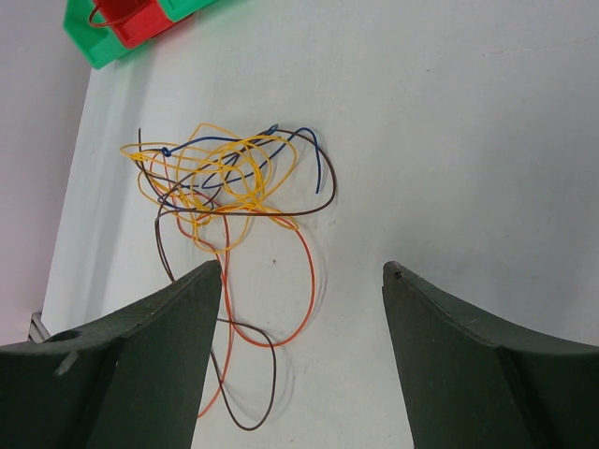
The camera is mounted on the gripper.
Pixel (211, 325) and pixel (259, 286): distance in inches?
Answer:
Taking depth into account, pixel (211, 325) and pixel (259, 286) are 6.1 inches apart.
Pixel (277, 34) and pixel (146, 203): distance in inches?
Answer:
Taking depth into account, pixel (277, 34) and pixel (146, 203) are 9.9 inches apart.
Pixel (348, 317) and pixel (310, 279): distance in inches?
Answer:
Taking depth into account, pixel (348, 317) and pixel (310, 279) are 1.6 inches apart.
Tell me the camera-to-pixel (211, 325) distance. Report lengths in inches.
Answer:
The camera is separated from pixel (211, 325) by 5.4 inches.
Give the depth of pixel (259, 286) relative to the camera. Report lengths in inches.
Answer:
Pixel (259, 286) is at a depth of 11.4 inches.
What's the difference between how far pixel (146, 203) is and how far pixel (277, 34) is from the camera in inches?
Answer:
The depth of pixel (146, 203) exceeds that of pixel (277, 34) by 4.9 inches.
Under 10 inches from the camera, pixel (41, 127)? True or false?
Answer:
False
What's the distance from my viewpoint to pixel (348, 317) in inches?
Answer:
The z-distance from the camera to pixel (348, 317) is 9.1 inches.
